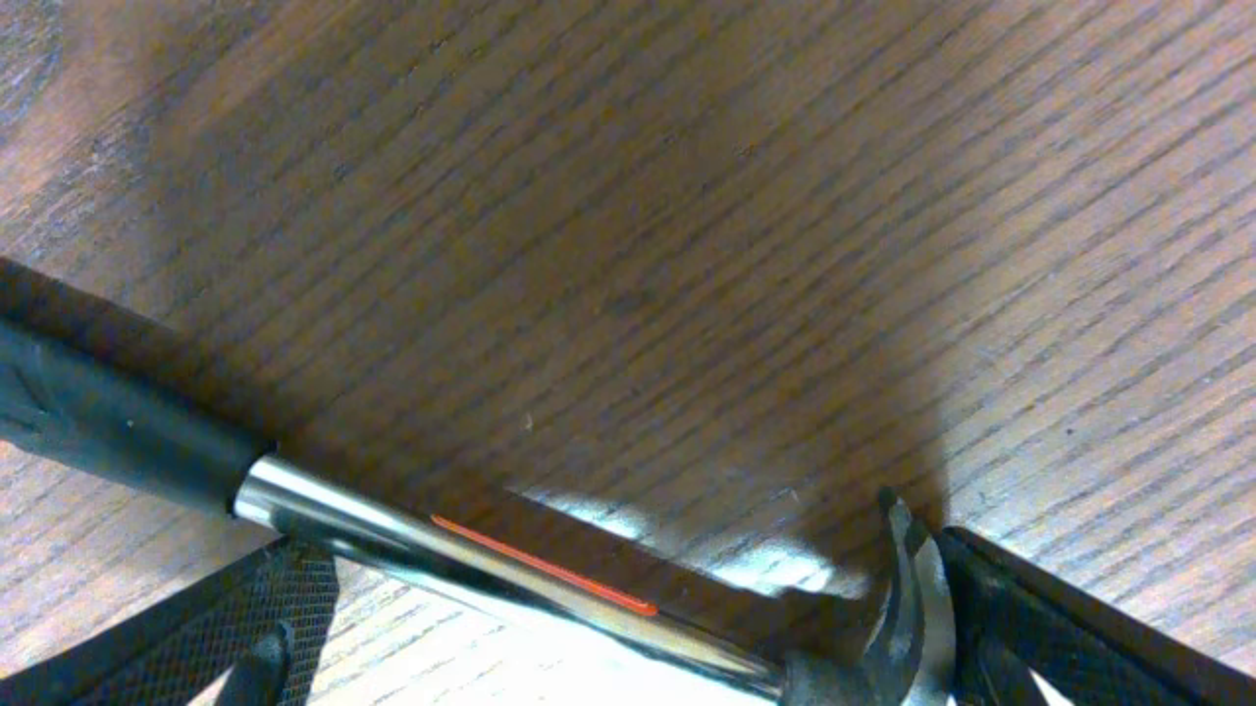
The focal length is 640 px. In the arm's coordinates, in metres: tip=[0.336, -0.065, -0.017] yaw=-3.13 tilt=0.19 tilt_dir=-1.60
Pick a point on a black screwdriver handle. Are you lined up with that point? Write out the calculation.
Black screwdriver handle: pixel (89, 418)
Going straight down, the gripper lands at: (620, 583)
Offset right in the picture ≈ -0.072 m
Offset up in the picture ≈ 0.028 m
Picture right, in the arm's axes = (cos(yaw), sin(yaw)) = (cos(-3.13), sin(-3.13)) = (-1.000, -0.012)
Picture up, in the arm's axes = (-sin(yaw), cos(yaw)) = (0.012, -1.000)
Move = offset right × picture right + offset up × picture up = -0.072 × (-1.000, -0.012) + 0.028 × (0.012, -1.000) = (0.072, -0.027) m
Goal = tip + move = (0.336, -0.065) + (0.072, -0.027) = (0.408, -0.092) m
Distance to move = √(0.072² + (-0.027)²) = 0.077 m
Lined up (within 0.02 m)? 0.077 ≥ 0.02, so no
